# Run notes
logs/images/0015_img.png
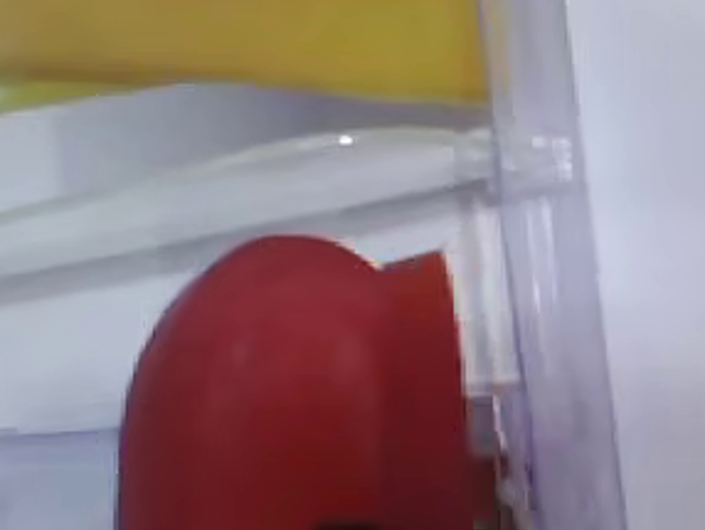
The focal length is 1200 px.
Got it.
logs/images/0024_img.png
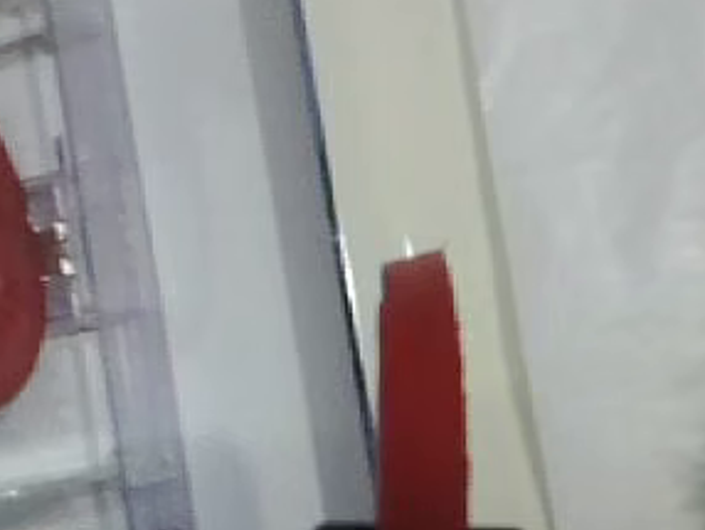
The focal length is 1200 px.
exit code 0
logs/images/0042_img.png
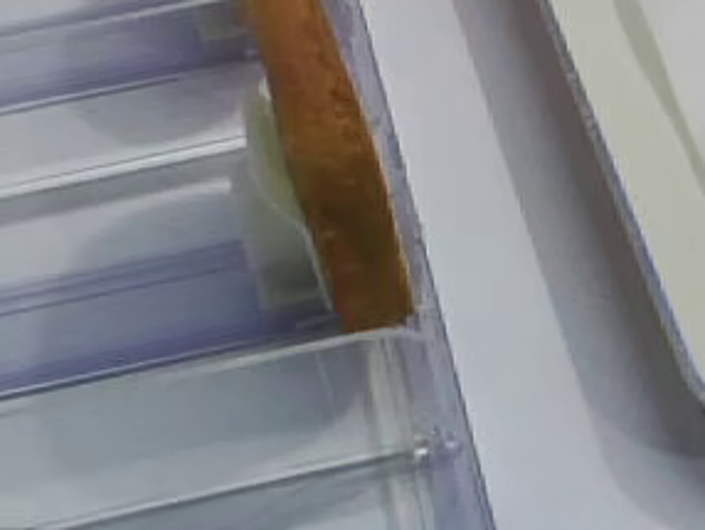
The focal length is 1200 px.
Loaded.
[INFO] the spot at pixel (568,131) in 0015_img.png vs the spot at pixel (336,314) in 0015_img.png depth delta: 44 millimetres
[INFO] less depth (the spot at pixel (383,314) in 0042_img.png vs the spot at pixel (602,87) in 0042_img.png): the spot at pixel (383,314) in 0042_img.png
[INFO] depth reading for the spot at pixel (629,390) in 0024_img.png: 259 millimetres
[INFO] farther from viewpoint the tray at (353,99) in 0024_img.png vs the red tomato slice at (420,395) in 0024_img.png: the tray
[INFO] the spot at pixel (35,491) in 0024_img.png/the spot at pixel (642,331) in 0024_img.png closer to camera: the spot at pixel (642,331) in 0024_img.png
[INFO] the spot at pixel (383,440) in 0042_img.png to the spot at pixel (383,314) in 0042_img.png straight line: 41 millimetres
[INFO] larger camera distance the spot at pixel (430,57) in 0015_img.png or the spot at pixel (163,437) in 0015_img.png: the spot at pixel (430,57) in 0015_img.png
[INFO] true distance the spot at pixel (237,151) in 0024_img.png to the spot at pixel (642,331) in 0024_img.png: 104 millimetres
